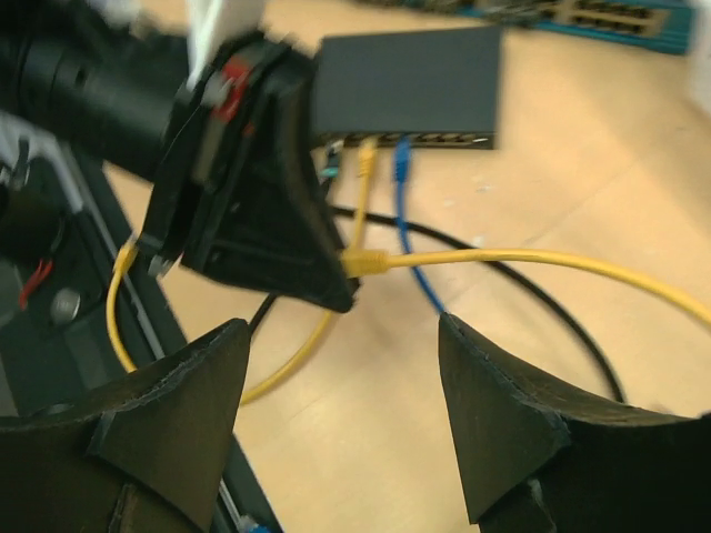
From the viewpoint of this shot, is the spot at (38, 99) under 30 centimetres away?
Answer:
yes
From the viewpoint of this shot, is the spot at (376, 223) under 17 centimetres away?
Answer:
no
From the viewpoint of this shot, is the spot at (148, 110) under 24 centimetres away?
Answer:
yes
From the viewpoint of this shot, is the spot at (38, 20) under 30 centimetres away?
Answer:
yes
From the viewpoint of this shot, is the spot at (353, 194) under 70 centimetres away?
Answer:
yes
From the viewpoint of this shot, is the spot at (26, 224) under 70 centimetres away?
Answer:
yes
